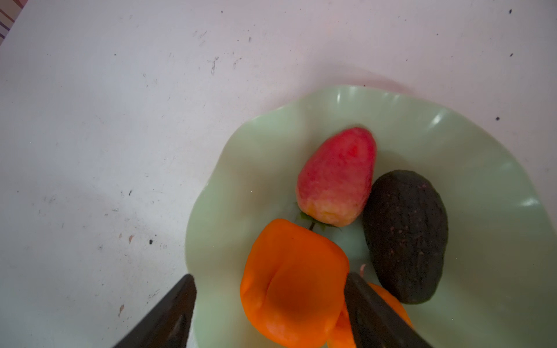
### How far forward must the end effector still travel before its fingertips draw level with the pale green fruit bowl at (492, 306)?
13 mm.

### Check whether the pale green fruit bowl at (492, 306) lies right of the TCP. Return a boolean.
True

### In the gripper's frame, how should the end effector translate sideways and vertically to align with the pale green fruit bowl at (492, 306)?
145 mm right and 41 mm down.

